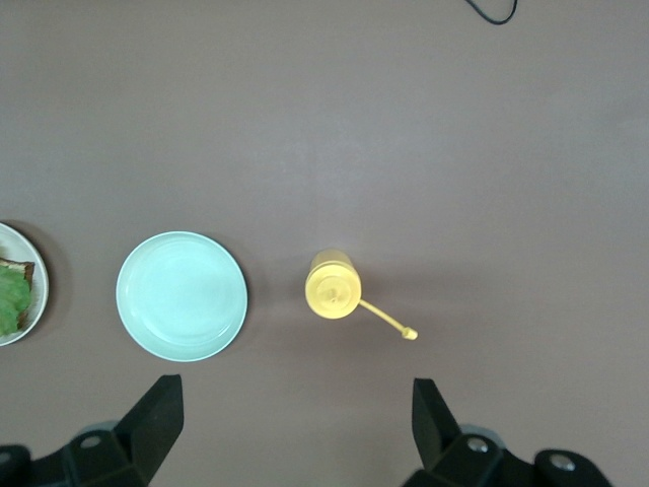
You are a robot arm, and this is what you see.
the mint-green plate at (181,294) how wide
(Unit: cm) Approximately 19.8 centimetres.
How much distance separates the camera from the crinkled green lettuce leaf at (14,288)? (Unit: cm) Approximately 59.0 centimetres.
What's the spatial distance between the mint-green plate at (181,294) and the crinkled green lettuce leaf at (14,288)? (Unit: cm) Approximately 25.1 centimetres.
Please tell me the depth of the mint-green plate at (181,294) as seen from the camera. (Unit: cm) Approximately 60.0 centimetres.
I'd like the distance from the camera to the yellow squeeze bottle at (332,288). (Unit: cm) Approximately 42.7 centimetres.
